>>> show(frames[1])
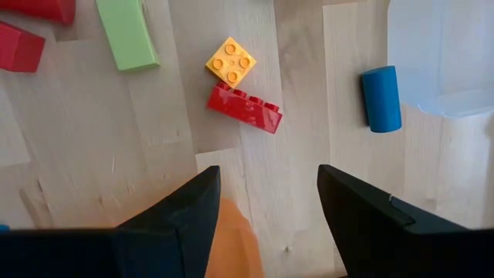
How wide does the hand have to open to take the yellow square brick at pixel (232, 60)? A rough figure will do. 32 mm
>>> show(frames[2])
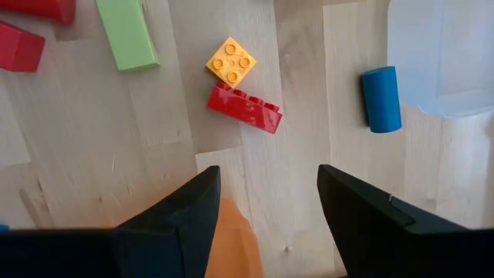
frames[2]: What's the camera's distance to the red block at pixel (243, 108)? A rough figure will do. 214 mm
